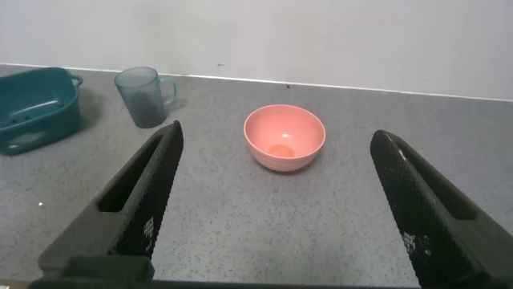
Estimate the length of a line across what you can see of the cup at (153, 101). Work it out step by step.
Real span ~ 12.4 cm
Opposite edges: (137, 67), (163, 121)
Span in pixels = sqrt((163 - 137)**2 + (121 - 67)**2) = 60 px
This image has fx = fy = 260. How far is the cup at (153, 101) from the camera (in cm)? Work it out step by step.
Distance from the camera = focal length * real span / span in pixels = 260 * 12.4 / 60 = 53.7 cm
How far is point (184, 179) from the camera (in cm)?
47.5
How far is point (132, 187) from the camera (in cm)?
8.6
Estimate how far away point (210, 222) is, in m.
0.413
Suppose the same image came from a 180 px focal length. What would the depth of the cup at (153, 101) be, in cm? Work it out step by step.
Distance from the camera = focal length * real span / span in pixels = 180 * 12.4 / 60 = 37.2 cm
